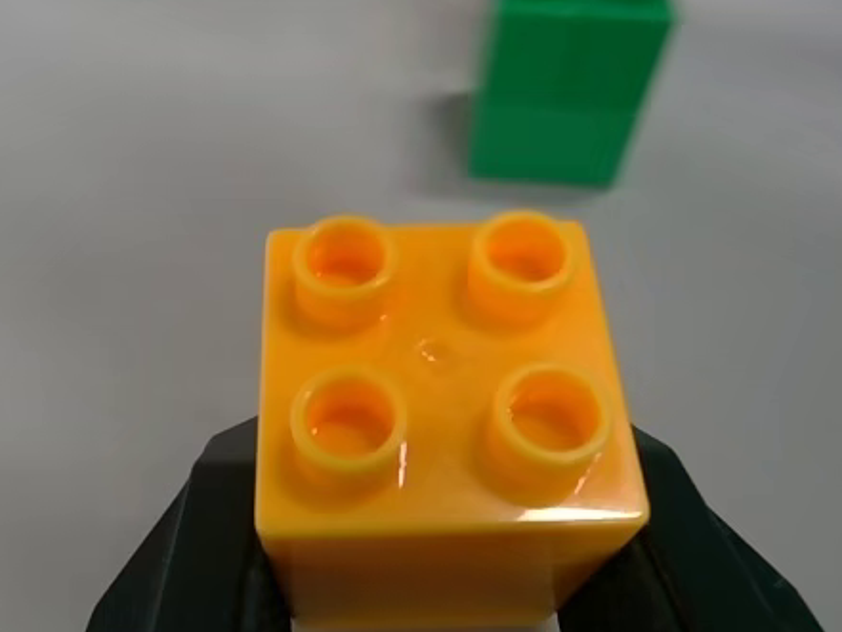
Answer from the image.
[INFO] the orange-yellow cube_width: 3 cm.
